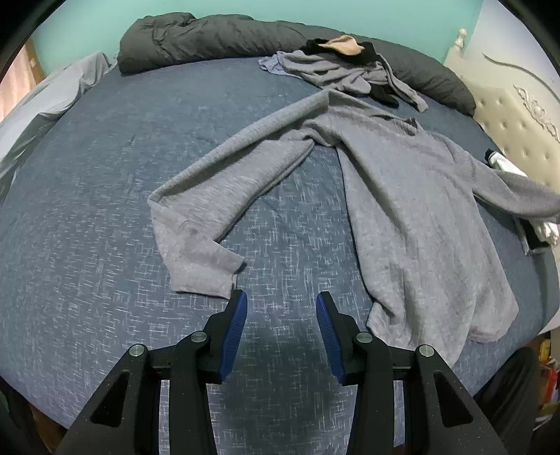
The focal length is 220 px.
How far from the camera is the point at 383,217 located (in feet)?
1.001

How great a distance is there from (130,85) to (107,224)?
0.627 meters

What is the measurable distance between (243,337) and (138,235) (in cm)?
19.2

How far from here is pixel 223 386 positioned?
181 mm

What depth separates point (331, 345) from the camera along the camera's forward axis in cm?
8.4

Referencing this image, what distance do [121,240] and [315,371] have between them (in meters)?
0.297

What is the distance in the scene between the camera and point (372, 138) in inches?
16.04

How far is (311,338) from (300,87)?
0.614 meters

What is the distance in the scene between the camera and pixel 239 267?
0.256m

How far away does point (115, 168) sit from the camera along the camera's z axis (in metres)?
0.297

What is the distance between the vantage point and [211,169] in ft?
0.949

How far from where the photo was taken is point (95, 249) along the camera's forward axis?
0.225 m

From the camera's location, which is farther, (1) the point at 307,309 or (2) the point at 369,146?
(2) the point at 369,146

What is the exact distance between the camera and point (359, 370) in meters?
0.064

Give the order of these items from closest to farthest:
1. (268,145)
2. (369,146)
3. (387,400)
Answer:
(387,400) < (268,145) < (369,146)

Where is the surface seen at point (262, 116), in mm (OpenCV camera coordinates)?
(-38, -259, 404)

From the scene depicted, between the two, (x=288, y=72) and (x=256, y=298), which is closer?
(x=256, y=298)

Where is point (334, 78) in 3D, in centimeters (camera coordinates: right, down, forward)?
(16.8, -49.5, 51.5)

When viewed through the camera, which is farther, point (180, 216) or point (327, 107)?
point (327, 107)

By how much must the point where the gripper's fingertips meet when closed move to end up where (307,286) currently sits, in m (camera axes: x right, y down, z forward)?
(0.034, 0.023, 0.125)

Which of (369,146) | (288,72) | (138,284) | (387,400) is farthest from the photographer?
(288,72)

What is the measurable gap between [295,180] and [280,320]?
20.8cm

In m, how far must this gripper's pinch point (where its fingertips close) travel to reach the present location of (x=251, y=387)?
0.135

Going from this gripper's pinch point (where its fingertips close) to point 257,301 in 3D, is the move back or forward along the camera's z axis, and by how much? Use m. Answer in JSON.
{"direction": "forward", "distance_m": 0.108}

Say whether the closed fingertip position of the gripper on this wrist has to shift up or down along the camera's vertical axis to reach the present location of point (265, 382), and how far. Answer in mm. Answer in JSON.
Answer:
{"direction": "down", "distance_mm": 115}

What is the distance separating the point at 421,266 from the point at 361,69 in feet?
2.196

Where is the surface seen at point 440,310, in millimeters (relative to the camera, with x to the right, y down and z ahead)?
(231, 103, 237)
